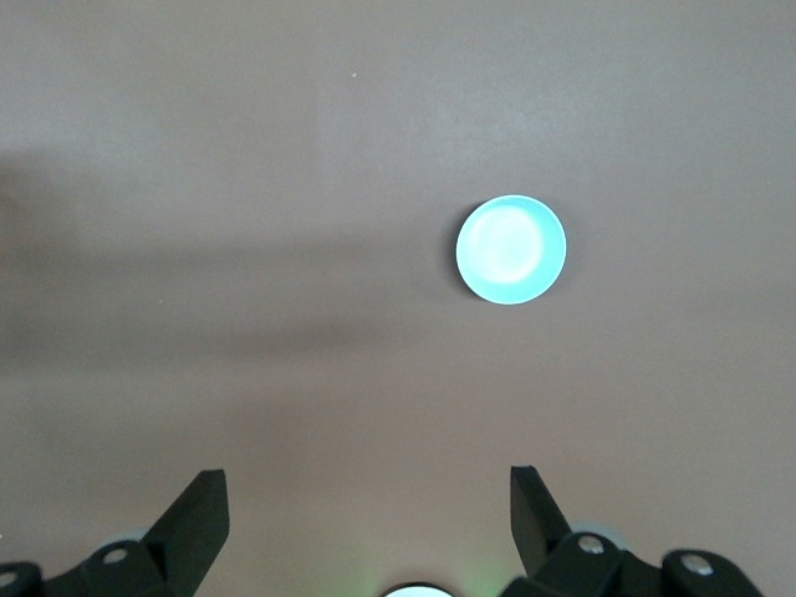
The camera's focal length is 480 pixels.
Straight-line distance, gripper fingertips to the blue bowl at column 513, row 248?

44.6 centimeters

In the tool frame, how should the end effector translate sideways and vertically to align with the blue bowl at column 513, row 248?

right by 14.7 centimeters and up by 7.4 centimeters

